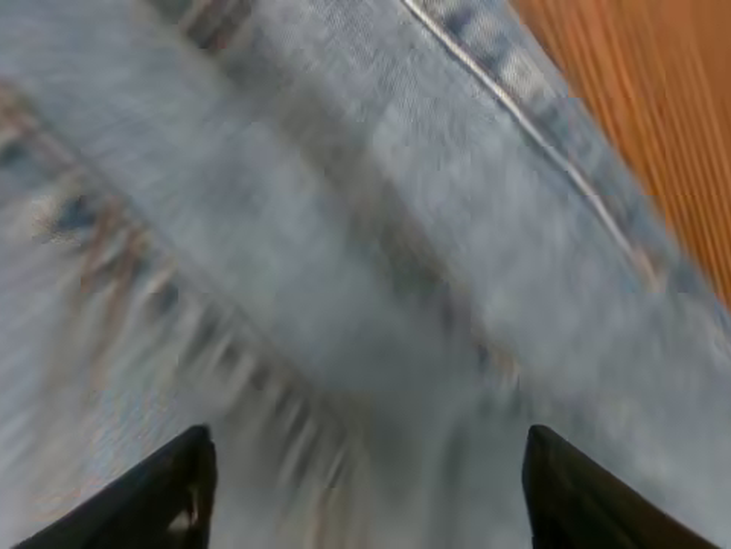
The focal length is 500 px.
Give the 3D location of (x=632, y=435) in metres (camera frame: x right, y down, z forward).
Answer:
(0.094, 0.057, 0.171)

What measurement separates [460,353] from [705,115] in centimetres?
10.5

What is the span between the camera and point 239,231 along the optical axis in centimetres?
14.5

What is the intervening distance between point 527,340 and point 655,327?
4.5 cm

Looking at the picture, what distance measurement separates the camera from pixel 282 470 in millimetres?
162

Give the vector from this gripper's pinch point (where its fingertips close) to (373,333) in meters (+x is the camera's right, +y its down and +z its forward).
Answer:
(0.002, -0.016, 0.060)

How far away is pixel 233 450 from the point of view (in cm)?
15.9

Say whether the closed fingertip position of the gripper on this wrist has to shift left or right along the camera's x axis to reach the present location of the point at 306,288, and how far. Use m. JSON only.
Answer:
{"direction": "left", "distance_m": 0.019}

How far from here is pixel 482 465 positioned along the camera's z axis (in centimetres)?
16.8

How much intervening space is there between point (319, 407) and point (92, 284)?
0.254ft

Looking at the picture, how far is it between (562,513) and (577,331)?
0.10 m

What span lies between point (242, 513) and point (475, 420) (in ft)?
0.28

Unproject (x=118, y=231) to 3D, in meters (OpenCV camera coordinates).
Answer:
(-0.071, -0.012, 0.142)

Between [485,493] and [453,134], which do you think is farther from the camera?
[485,493]

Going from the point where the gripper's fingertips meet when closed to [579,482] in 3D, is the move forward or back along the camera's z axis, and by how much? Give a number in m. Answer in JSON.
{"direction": "back", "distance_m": 0.025}

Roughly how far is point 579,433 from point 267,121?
144 millimetres

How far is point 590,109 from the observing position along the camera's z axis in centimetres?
14.5

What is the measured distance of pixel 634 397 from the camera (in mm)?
168

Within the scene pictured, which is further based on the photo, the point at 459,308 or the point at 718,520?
the point at 718,520

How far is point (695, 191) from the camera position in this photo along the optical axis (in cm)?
15.3

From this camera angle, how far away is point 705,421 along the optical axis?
0.17m

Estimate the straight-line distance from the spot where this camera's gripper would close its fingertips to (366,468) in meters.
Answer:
0.08

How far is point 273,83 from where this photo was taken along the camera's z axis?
137 mm

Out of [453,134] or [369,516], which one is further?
[369,516]

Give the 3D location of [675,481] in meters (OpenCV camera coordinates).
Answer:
(0.113, 0.076, 0.177)
